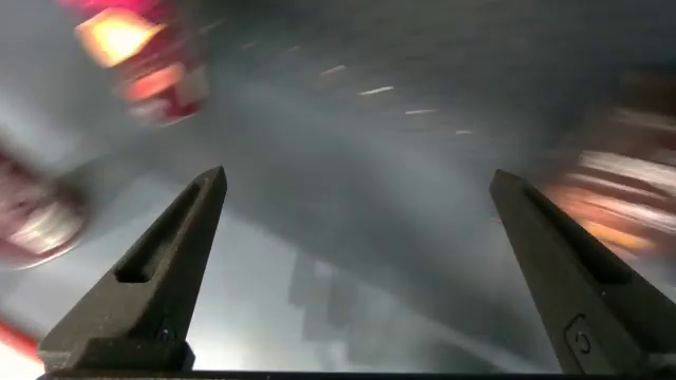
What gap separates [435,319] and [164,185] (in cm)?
27.0

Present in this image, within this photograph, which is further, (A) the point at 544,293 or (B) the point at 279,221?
(B) the point at 279,221

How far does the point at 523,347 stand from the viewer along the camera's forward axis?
281 mm

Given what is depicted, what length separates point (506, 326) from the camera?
289mm

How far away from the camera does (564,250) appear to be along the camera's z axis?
86 mm

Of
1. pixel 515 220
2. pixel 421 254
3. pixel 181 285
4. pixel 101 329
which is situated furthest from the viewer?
pixel 421 254

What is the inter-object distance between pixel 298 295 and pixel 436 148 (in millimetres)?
201

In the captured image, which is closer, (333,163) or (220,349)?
(220,349)

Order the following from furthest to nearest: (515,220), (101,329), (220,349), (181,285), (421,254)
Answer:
(421,254), (220,349), (515,220), (181,285), (101,329)

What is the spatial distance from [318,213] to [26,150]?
0.929 feet

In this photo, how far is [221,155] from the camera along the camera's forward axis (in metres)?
0.344

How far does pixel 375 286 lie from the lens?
0.294m

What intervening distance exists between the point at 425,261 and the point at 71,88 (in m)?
0.404

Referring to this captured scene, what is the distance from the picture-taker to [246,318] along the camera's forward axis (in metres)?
0.271

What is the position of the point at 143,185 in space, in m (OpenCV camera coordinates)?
(-0.179, -0.004, 0.319)

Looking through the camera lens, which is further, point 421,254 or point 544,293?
point 421,254

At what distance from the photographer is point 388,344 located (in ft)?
0.891

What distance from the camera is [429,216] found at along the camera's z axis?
335 millimetres

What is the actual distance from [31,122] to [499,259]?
47.1 cm

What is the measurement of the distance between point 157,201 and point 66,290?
0.315ft

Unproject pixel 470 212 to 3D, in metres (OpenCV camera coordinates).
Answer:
(0.133, 0.023, 0.340)

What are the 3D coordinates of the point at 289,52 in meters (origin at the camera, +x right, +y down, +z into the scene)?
(-0.050, -0.147, 0.369)

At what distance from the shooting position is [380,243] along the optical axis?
1.034 feet
